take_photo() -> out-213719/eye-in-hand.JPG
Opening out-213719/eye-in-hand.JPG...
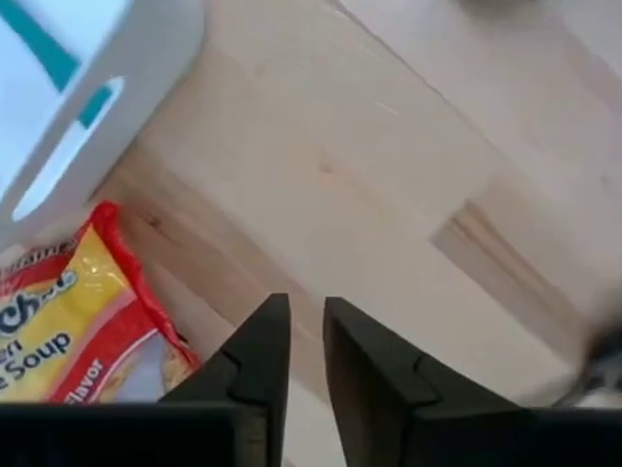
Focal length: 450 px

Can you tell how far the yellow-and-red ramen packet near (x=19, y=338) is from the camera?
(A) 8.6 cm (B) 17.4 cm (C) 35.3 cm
B
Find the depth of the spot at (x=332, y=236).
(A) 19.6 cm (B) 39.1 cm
A
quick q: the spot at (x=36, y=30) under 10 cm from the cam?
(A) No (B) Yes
A
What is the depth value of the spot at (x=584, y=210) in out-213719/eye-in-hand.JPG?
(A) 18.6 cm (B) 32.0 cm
A
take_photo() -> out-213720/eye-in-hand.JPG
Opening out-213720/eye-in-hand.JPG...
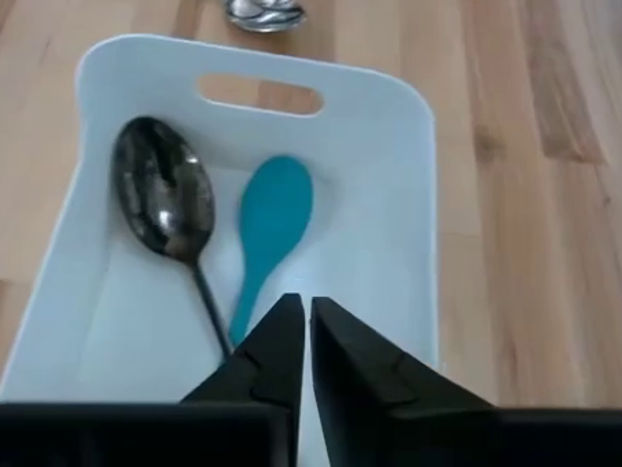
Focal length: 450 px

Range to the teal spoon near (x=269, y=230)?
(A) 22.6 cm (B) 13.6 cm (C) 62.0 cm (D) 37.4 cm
A
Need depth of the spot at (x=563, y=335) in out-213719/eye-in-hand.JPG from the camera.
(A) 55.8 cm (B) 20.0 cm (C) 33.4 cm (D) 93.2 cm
B
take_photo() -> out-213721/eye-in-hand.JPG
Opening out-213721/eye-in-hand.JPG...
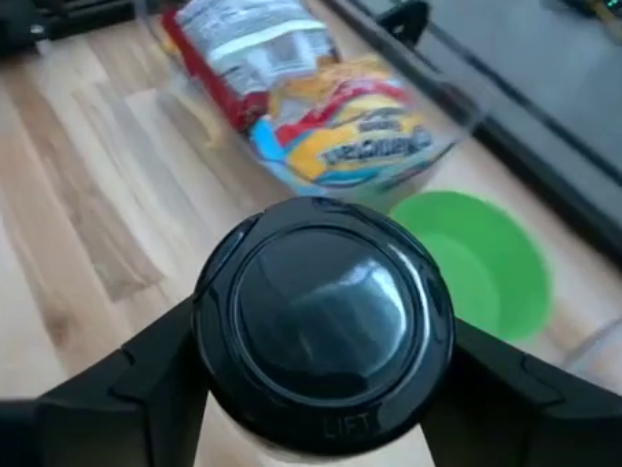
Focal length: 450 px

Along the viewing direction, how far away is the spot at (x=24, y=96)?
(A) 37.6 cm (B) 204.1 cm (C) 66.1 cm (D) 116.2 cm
A
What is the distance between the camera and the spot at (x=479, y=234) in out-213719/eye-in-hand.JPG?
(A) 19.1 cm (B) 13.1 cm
A
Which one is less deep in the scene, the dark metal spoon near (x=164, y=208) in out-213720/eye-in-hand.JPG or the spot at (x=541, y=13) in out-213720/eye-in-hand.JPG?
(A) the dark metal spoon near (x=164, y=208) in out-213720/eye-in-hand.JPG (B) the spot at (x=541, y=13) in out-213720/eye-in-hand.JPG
A
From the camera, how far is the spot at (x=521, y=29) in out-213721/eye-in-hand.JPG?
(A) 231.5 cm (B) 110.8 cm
A
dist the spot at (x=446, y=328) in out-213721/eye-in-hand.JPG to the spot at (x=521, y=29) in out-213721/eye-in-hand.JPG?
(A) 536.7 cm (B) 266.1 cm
B
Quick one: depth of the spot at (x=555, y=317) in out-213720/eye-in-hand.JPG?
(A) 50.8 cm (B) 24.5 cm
B
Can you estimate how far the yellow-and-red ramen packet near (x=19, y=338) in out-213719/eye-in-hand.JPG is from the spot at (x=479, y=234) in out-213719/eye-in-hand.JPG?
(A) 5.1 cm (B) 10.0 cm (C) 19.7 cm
C
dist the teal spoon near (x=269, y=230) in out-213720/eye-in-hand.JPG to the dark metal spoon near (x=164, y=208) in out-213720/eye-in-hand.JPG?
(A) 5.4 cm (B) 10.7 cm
A
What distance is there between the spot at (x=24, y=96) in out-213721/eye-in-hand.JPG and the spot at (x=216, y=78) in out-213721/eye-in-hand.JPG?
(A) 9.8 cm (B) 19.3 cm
B
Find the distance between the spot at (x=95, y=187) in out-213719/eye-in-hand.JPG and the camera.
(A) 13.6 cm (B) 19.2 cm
B
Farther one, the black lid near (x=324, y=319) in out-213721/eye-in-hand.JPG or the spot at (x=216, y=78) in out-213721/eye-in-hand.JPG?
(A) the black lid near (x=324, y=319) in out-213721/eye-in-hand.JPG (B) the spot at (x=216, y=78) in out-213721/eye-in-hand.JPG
B
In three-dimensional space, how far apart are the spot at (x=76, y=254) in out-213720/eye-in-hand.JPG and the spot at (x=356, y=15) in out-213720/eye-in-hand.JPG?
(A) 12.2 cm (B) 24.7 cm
B
